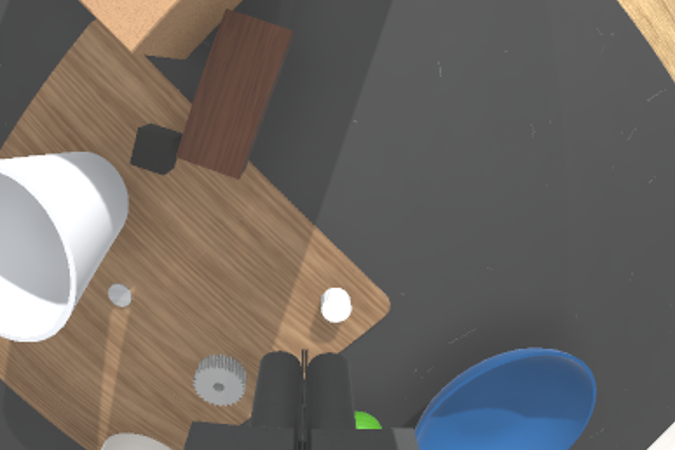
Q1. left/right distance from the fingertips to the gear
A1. Left: 6.4 cm.

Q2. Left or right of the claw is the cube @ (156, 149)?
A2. Left.

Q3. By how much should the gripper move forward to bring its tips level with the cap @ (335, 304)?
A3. About 15.3 cm.

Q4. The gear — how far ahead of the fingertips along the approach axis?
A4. About 14.7 cm.

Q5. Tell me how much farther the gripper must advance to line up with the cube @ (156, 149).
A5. About 14.2 cm.

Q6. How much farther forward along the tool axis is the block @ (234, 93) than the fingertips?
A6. About 13.5 cm.

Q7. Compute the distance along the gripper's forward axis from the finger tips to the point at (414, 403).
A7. About 16.8 cm.

